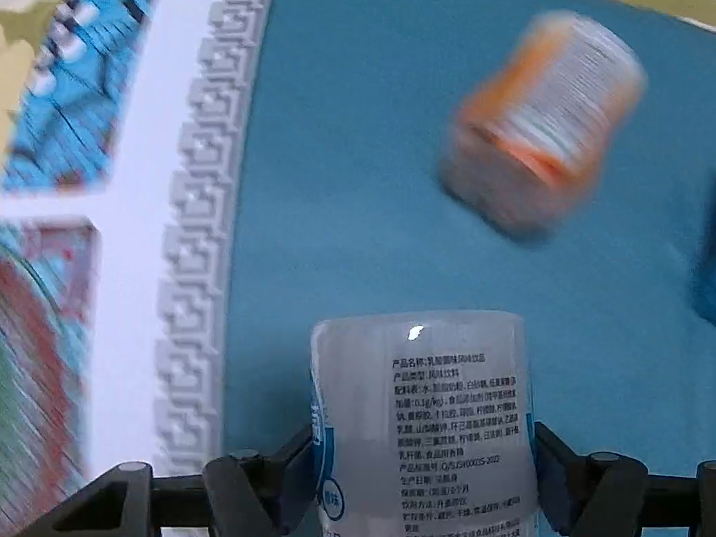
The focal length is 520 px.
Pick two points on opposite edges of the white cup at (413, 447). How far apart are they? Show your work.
True size ≈ 4.7 cm
Endpoints: (326, 453), (532, 440)
Apparent size = √((532 − 326)² + (453 − 440)²) = 206 px
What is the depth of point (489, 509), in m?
0.107
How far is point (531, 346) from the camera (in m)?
0.226
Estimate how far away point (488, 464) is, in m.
0.108
